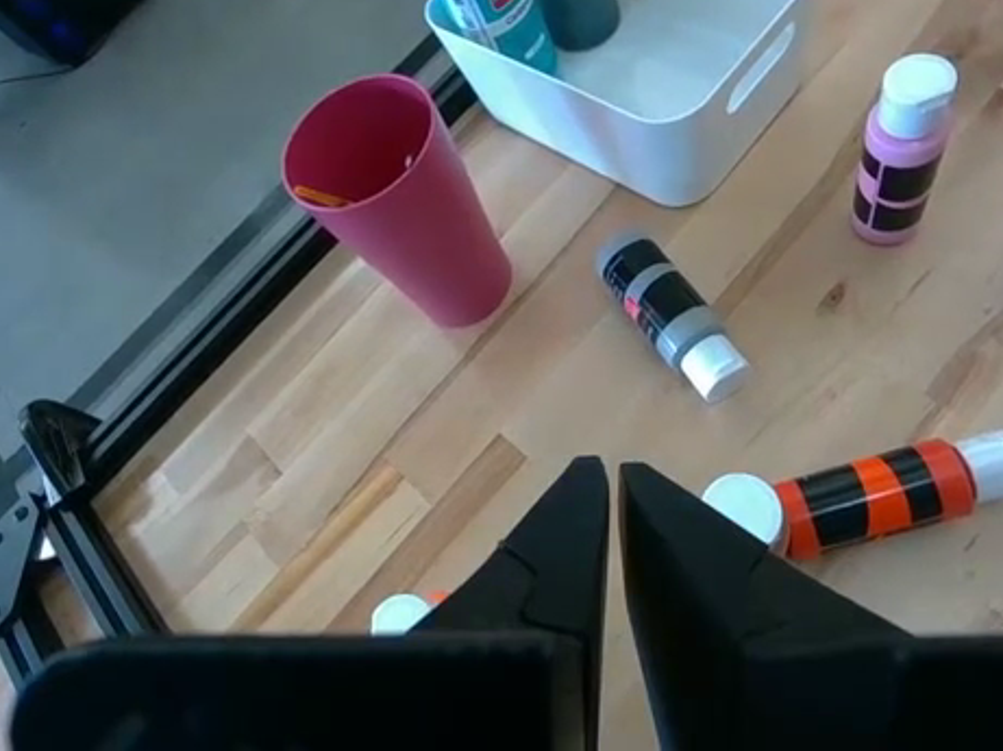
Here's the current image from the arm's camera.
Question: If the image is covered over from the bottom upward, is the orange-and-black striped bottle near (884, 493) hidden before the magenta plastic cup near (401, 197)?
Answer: yes

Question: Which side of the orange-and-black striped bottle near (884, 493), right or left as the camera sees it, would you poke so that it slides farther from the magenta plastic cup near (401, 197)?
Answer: left

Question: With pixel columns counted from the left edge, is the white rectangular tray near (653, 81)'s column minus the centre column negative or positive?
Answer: positive

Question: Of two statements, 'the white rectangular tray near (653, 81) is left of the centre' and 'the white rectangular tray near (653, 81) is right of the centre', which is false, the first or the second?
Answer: the first

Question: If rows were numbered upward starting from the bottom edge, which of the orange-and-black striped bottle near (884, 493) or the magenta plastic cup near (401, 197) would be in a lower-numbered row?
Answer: the orange-and-black striped bottle

